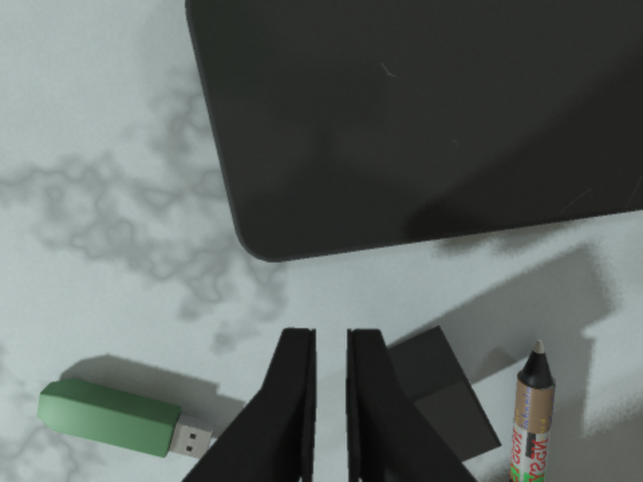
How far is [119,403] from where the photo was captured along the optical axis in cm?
13.1

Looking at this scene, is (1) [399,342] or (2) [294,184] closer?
(2) [294,184]

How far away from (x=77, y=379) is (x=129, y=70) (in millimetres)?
96

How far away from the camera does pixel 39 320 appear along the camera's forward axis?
5.08 inches

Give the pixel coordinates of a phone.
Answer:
[468,114]

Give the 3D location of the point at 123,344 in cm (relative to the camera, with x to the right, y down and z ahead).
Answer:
(-6.2, 3.2, 13.2)

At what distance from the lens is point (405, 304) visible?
0.415 ft

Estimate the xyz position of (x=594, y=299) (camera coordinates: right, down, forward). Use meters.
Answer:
(0.082, 0.017, 0.125)

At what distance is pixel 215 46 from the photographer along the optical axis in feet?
0.318

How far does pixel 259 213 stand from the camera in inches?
4.31

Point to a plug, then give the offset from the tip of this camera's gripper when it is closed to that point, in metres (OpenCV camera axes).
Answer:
(122, 419), offset (-0.064, 0.025, 0.029)

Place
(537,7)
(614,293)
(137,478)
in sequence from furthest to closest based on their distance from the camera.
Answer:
1. (137,478)
2. (614,293)
3. (537,7)

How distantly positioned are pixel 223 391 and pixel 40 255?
0.068 metres

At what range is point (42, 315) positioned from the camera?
12.9cm

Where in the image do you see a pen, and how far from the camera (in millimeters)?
(532,418), 127 millimeters

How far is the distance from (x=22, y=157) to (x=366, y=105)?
9.3 cm

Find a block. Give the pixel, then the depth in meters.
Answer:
(444, 394), 0.105 meters

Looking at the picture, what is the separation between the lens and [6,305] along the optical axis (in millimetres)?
128

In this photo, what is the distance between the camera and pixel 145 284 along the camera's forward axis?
125 mm

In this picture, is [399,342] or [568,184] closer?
[568,184]
